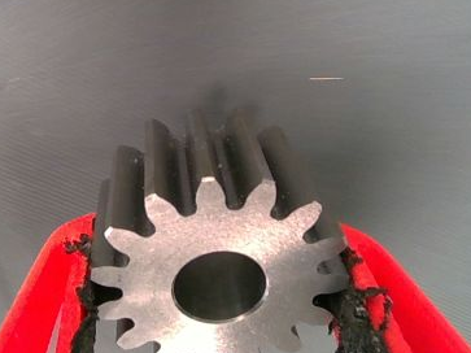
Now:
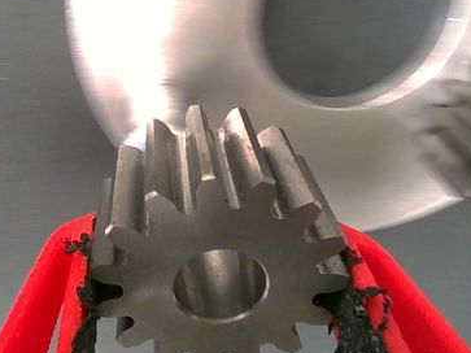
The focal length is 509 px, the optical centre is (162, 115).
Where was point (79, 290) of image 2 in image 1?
on the gripper
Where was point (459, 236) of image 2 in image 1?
out of view
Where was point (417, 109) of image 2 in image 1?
out of view
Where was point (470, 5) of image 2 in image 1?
out of view
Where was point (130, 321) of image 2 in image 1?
on the gripper
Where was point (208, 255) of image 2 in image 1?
moved
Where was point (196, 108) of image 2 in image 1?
moved
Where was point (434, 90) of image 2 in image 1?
out of view
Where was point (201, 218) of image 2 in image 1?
moved
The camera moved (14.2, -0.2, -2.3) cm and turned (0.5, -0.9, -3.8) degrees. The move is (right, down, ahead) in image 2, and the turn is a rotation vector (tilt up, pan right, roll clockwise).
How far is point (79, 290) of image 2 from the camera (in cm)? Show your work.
Same point in image 1: it moves with the camera, so can't triangulate
Depth ~ 7.6 cm
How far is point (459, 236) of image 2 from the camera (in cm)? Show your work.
Same point in image 1: out of view, so can't triangulate
Depth ~ 16.7 cm
